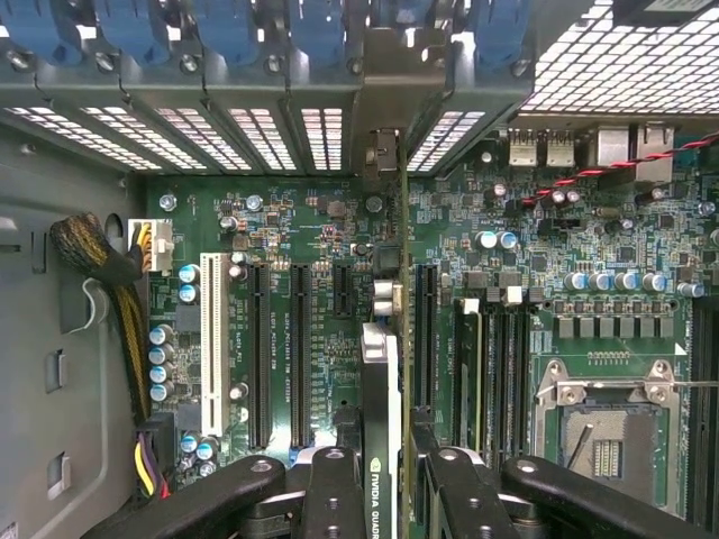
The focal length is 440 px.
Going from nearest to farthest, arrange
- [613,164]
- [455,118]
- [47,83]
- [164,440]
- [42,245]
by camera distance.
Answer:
[47,83]
[455,118]
[42,245]
[613,164]
[164,440]

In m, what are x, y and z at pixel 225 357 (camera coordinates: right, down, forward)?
(-0.065, 0.040, 0.215)

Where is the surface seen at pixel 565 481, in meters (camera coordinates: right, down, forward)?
(0.045, 0.045, 0.094)

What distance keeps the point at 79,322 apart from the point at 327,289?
10.7 centimetres

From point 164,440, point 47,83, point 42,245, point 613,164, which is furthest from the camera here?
point 164,440

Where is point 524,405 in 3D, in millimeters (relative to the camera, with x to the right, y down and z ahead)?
(84, 67, 224)

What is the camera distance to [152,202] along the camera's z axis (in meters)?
0.218

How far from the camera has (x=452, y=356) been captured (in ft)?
0.735

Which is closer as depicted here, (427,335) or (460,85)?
(460,85)

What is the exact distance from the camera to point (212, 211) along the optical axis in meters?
0.218

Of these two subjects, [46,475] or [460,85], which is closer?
[460,85]

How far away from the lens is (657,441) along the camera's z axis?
0.751 feet

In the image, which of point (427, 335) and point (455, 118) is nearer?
point (455, 118)

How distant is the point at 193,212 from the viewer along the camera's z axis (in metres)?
0.218

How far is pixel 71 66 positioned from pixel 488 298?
6.90 inches

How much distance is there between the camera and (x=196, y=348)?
0.718ft

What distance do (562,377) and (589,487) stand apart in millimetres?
145

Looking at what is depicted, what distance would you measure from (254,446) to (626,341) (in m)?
0.197

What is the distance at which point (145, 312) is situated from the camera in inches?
8.43

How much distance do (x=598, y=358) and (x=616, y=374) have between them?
0.042ft

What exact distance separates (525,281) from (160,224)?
17.9 centimetres

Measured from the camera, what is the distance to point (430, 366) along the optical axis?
220 mm

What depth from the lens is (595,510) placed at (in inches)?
3.33
